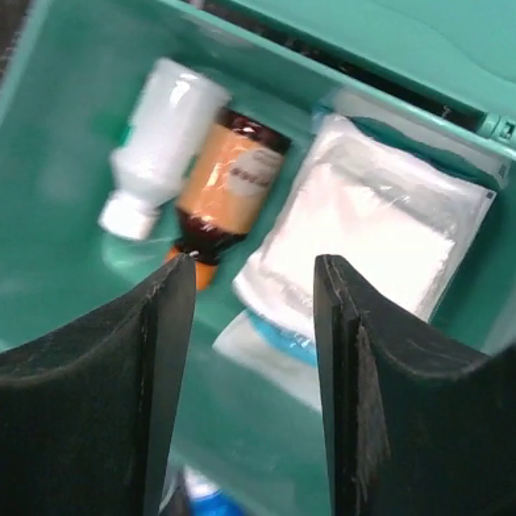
how wide would u say the white bottle located at column 179, row 104 is
Use centimetres. Digits only. -> 3.5
So how far away from us is the white bottle located at column 179, row 104 in this picture (centimetres)? Digits only. -> 27.4
Now find how far the white bottle located at column 179, row 104 is from the brown bottle located at column 241, row 159. Use centimetres. Digits only. -> 4.5
